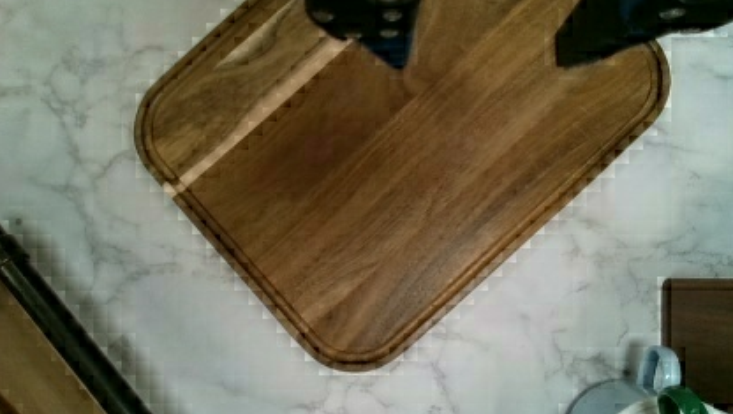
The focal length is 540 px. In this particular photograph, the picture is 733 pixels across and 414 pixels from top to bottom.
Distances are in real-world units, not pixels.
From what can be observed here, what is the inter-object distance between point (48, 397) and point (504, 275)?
358 mm

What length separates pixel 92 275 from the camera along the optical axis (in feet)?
1.557

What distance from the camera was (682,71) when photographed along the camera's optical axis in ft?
1.516

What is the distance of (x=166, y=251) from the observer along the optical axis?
473 millimetres

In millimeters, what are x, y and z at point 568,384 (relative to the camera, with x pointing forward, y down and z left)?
(444, 145, -165)

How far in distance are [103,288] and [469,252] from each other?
12.33 inches

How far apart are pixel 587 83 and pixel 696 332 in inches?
8.75

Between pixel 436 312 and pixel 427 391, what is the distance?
6.7 cm

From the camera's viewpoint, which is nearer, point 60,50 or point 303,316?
point 303,316

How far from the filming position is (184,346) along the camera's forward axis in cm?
46.5

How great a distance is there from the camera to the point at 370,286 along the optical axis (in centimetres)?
44.6

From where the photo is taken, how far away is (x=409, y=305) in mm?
442

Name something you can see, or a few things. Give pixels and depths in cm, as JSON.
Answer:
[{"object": "cutting board", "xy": [409, 189], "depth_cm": 45.2}]

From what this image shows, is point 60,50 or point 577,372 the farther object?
point 60,50

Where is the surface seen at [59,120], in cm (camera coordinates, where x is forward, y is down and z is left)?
(48.8, -7.7, 27.2)

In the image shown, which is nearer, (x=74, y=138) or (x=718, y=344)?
(x=718, y=344)

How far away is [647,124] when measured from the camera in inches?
18.02

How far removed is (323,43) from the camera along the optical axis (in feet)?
1.552
